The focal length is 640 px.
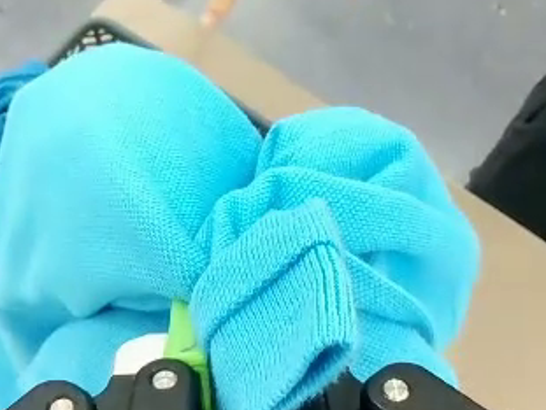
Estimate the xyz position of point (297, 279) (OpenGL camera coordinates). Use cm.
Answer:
(0.4, -1.3, -10.8)

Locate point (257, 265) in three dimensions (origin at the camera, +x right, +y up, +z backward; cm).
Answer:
(-0.3, -1.1, -11.2)

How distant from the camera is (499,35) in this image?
5.589 ft

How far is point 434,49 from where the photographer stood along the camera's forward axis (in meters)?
1.665

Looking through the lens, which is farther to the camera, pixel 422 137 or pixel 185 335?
pixel 422 137

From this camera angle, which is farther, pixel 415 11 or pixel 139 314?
pixel 415 11

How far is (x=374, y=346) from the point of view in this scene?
12.8 cm

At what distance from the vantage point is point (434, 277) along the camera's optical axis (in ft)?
0.463

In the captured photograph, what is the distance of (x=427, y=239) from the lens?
0.137m

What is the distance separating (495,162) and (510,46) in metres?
1.022

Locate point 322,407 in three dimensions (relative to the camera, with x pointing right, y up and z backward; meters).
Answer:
(0.008, -0.033, -0.100)

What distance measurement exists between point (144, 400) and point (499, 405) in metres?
0.543

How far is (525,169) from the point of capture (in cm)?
75.8

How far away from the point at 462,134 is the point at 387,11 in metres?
0.400

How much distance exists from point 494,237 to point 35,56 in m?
1.323

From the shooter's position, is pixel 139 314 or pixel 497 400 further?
pixel 497 400

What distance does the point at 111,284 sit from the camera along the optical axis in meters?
0.133

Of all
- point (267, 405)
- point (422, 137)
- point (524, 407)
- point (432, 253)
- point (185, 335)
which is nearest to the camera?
point (267, 405)

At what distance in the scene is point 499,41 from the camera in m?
1.696

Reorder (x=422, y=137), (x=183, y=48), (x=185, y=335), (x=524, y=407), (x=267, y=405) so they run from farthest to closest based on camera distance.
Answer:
(x=422, y=137) → (x=183, y=48) → (x=524, y=407) → (x=185, y=335) → (x=267, y=405)

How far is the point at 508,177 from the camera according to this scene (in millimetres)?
797

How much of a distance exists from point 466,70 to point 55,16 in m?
1.118

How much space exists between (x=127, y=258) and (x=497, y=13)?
182.7 cm
